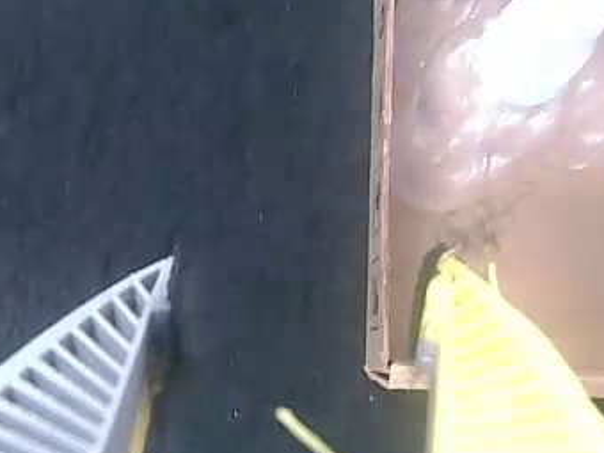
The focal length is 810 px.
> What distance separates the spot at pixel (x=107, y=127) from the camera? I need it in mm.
Roughly 294 millimetres
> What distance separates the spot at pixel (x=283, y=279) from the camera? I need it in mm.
Roughly 291 millimetres
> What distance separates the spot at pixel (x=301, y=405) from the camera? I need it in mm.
Roughly 285 millimetres
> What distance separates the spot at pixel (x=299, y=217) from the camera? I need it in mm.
Roughly 294 millimetres
